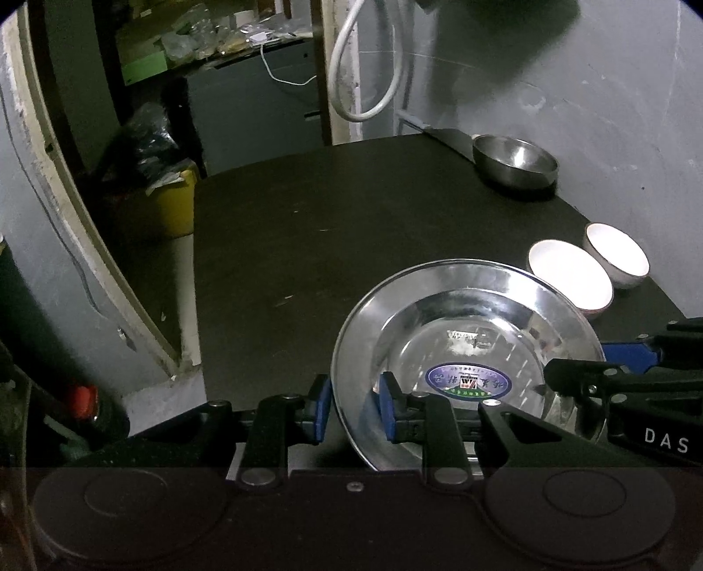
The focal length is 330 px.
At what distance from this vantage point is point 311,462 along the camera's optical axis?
7.26 inches

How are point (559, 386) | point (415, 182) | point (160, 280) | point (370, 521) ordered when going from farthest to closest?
point (160, 280) → point (415, 182) → point (559, 386) → point (370, 521)

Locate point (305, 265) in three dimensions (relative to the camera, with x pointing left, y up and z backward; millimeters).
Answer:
(46, 32, -303)

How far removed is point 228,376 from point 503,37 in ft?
1.876

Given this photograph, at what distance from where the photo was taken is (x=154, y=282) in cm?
136.1

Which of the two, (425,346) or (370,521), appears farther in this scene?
(425,346)

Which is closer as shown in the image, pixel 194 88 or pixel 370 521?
pixel 370 521

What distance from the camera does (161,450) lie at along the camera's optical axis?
61 mm

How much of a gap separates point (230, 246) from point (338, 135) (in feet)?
1.897

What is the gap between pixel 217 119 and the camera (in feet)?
2.876

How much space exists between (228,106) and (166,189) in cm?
70.4

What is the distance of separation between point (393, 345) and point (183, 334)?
47.62 inches

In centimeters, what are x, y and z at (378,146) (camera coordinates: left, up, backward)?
(-3.7, 24.8, -48.8)

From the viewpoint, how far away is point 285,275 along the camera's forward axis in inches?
11.61

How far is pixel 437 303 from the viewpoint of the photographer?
201mm

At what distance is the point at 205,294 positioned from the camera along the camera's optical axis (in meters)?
0.283

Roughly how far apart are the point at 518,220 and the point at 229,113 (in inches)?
37.43

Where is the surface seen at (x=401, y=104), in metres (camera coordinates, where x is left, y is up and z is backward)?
(-0.112, 0.471, -0.680)

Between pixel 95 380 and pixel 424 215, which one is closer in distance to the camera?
pixel 424 215

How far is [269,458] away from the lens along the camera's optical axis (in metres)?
0.065

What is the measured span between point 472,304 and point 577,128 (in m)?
0.338

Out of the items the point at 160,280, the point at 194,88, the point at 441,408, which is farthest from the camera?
the point at 160,280

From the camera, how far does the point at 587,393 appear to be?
12.1 centimetres
